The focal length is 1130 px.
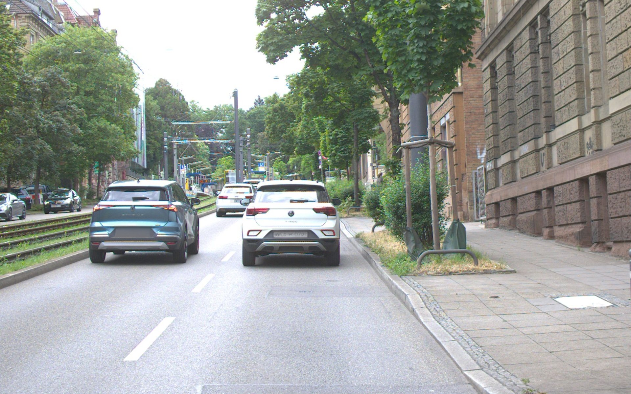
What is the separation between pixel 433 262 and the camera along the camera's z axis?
56.5 ft

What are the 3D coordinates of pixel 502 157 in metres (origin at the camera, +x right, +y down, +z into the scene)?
(4.96, -0.92, 29.61)

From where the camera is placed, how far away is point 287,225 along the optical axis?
758 inches

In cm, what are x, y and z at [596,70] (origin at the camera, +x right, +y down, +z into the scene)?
(510, -219, 2031)

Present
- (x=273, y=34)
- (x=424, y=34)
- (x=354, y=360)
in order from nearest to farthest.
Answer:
(x=354, y=360), (x=424, y=34), (x=273, y=34)

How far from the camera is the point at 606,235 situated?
19.0 m

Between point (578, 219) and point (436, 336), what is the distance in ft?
34.6

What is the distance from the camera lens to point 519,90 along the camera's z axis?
88.5 feet

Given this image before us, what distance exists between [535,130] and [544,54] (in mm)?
1757

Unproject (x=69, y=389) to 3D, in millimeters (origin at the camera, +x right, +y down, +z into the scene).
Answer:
(-1807, 1446, 8351)

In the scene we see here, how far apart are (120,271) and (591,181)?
332 inches

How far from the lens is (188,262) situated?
2049cm

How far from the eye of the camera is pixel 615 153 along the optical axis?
18.4 m

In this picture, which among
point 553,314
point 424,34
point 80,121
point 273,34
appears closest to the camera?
point 553,314

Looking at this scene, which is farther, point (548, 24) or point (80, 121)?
point (80, 121)

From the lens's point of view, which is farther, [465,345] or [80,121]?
[80,121]

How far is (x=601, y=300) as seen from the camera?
42.1 feet

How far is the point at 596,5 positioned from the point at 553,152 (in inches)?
183

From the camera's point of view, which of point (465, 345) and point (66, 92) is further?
point (66, 92)

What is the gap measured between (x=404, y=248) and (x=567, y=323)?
1048 cm

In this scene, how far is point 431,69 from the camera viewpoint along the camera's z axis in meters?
17.4

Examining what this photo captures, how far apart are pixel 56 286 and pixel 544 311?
7437mm

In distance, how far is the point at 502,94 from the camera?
29299 millimetres
